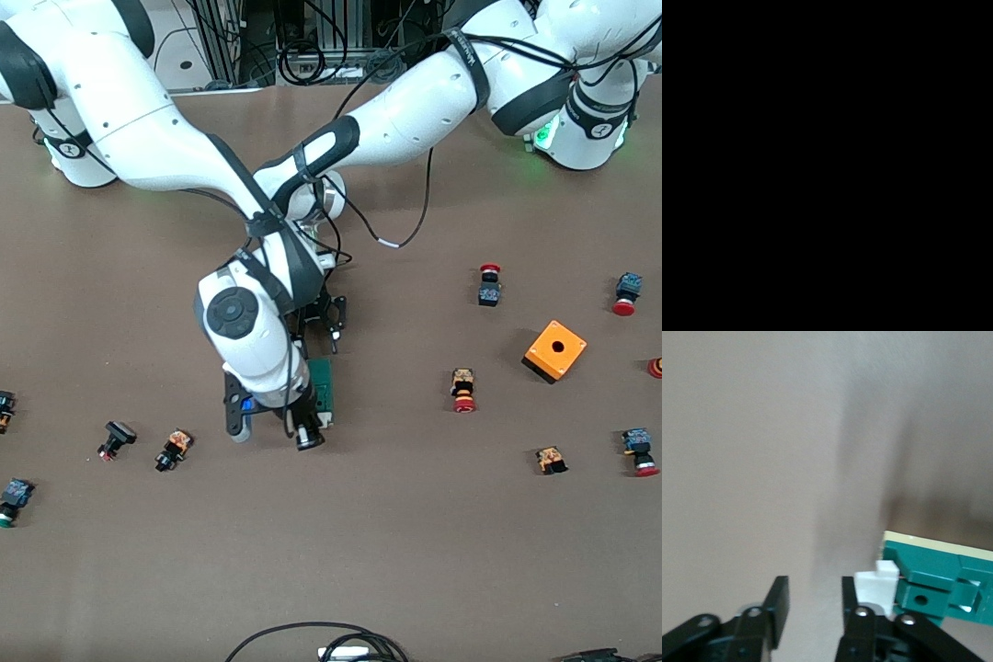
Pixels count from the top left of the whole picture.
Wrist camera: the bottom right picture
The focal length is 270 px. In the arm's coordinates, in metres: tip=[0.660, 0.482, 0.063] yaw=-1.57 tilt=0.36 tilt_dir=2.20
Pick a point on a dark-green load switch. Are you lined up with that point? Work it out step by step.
Dark-green load switch: pixel (967, 589)
Going straight down, the gripper lands at: (839, 547)
Error right in the picture ≈ 0.093 m
Error up in the picture ≈ -0.003 m
Picture right, in the arm's axes = (cos(yaw), sin(yaw)) = (cos(-1.57), sin(-1.57)) = (0.001, -1.000)
Picture up, in the arm's axes = (-sin(yaw), cos(yaw)) = (1.000, 0.001)
Move = error right × picture right + error up × picture up = 0.093 × (0.001, -1.000) + (-0.003) × (1.000, 0.001) = (-0.003, -0.093) m
Target = tip + move = (0.660, 0.482) + (-0.003, -0.093) = (0.657, 0.389) m
Length of the move = √((-0.003)² + (-0.093)²) = 0.093 m
Lined up (within 0.02 m)? 0.093 ≥ 0.02, so no
